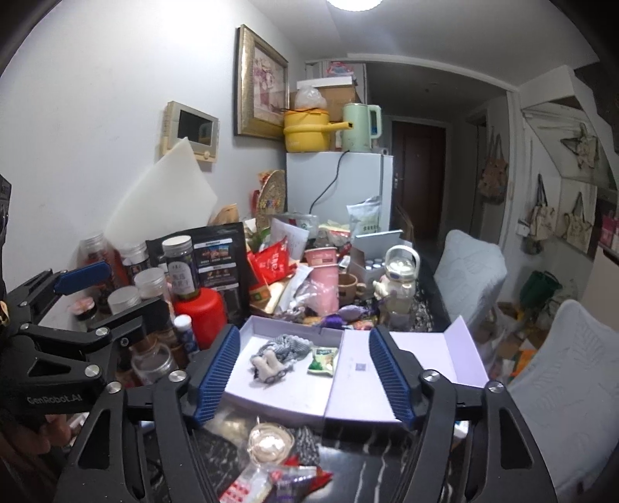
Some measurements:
> Judge whether the spot at pixel 324,363 lies more than 20 cm away from the camera.
yep
> Compute the norm of the vector from the spot at pixel 401,281 to the spot at pixel 320,144. In centimeters, please.
about 76.5 cm
> How far are the spot at pixel 474,201 and the spot at pixel 372,382 from each other, in centimeters?
about 314.4 cm
> Give the range difference of the spot at pixel 207,95 relative to the spot at pixel 372,382. In centimeters, please.
about 23.0 cm
> From where this photo was taken, how far away is the spot at pixel 474,201, in centimeters?
about 245.7 cm
> Please determine whether the spot at pixel 468,414 is closer to the camera than the spot at pixel 320,144.
yep
> Tell me the distance from the camera to the spot at pixel 401,281. In centimeters, please.
about 56.4 cm
> Measure the spot at pixel 468,414 to the spot at pixel 207,95, straight line. In centimeters, please.
about 88.2 cm
